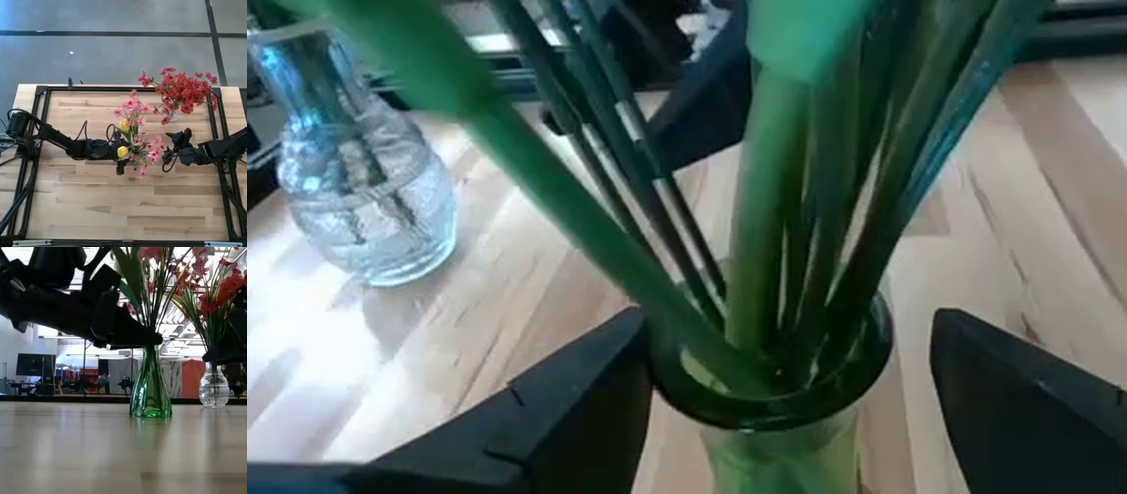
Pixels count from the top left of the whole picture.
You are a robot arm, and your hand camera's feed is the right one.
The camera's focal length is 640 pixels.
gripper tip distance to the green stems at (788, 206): 3.7 cm.
